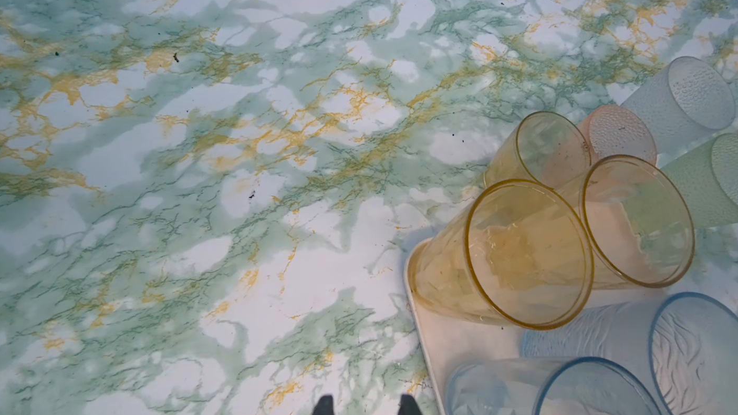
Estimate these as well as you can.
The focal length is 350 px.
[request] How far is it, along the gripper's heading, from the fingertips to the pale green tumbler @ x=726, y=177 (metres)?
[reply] Around 0.226 m forward.
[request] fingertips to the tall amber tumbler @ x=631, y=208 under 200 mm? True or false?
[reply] false
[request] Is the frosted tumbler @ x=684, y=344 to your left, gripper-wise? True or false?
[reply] false
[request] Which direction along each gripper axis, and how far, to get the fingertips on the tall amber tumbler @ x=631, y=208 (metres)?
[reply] Shift 0.201 m right, 0.030 m down and 0.173 m forward.
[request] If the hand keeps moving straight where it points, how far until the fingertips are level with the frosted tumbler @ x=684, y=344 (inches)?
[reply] I'd say 4.8 in.
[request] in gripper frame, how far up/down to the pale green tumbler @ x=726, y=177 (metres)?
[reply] For the arm to point straight at the pale green tumbler @ x=726, y=177, its up/down shift in the gripper's frame is 0.030 m down.
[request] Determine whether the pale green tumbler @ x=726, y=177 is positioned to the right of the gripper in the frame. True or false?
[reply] true
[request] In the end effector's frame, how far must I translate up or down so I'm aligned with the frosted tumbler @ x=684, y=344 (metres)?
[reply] In the gripper's own frame, the vertical correction needed to align with the frosted tumbler @ x=684, y=344 is 0.108 m down.
